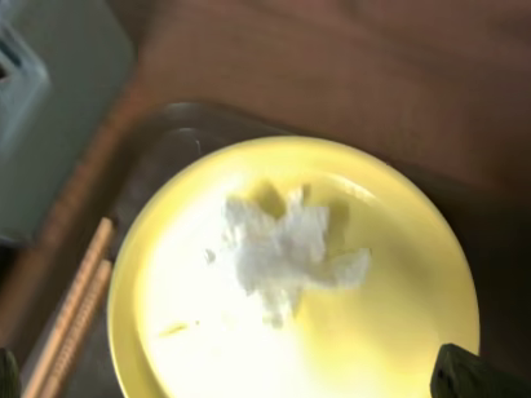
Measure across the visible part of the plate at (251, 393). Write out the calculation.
Real span: about 18.7 cm
Edges: (109, 300), (476, 300)
Span in pixels = 476 - 109 = 367 px
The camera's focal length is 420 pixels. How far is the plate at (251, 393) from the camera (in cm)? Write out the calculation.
Distance = focal length * real span / span in pixels = 420 * 18.7 / 367 = 21.4 cm
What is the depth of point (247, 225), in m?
0.20
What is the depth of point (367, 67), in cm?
27.3
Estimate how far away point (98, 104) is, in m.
0.29
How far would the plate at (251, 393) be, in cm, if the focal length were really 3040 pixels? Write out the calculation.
Distance = focal length * real span / span in pixels = 3040 * 18.7 / 367 = 154.9 cm
